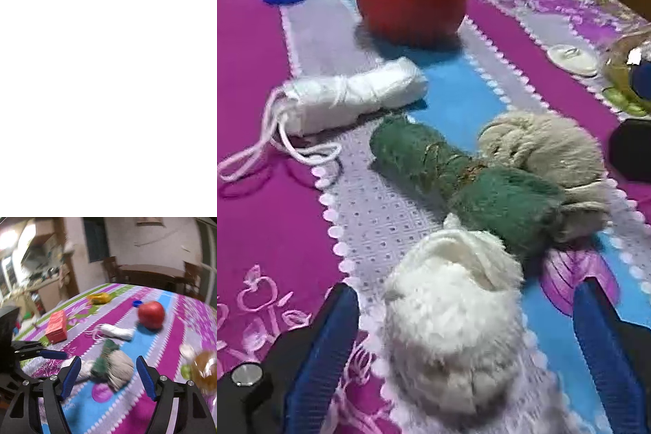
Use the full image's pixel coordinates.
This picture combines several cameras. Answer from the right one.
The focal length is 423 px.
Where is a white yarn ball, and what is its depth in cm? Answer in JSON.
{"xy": [453, 325], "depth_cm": 11.7}
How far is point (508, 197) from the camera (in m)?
0.161
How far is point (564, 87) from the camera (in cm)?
29.1
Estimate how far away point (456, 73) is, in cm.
27.5
